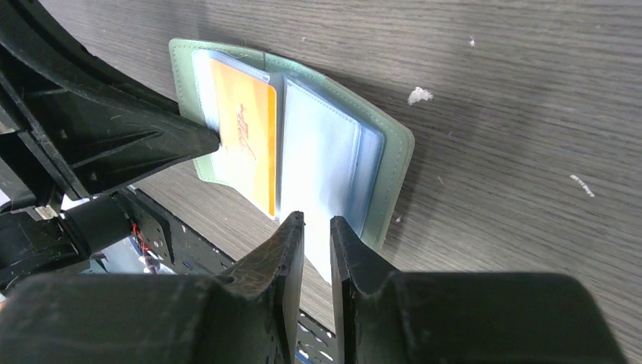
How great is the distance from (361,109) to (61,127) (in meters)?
0.151

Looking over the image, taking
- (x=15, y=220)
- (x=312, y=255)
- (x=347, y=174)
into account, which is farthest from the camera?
(x=15, y=220)

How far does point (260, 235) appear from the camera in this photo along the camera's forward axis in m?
0.258

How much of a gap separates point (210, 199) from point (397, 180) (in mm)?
198

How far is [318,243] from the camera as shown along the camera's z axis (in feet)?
0.608

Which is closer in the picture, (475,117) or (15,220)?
(475,117)

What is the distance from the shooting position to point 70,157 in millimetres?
168

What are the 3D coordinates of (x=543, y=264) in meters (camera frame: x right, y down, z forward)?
(0.088, 0.032, 0.129)

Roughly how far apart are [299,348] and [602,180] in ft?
0.884

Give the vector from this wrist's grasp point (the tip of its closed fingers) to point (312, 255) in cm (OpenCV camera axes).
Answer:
(-0.3, 2.7, 4.7)

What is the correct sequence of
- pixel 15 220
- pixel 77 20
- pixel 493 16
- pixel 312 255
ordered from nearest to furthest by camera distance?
1. pixel 493 16
2. pixel 312 255
3. pixel 77 20
4. pixel 15 220

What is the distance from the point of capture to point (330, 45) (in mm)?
149

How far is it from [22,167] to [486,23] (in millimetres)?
209

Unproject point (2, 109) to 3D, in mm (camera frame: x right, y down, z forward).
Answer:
(-136, -31, 138)

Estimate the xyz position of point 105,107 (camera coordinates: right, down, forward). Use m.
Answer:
(-0.113, -0.040, 0.169)

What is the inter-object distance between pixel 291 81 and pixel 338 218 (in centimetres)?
7.0

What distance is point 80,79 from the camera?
15.5 cm

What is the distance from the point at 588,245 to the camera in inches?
4.57

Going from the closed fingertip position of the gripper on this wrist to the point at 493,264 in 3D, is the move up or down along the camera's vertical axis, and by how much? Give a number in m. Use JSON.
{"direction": "down", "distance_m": 0.019}

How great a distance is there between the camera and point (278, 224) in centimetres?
23.7

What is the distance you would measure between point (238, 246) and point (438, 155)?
20.9cm

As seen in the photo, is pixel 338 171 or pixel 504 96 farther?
pixel 338 171

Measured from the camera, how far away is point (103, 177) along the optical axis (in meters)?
0.189

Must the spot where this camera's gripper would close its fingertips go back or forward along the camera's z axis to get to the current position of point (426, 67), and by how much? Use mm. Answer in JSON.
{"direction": "back", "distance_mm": 23}

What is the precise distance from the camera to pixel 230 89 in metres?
0.178

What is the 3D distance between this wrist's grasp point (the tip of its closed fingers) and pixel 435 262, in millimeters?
64

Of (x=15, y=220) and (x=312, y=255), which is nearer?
(x=312, y=255)
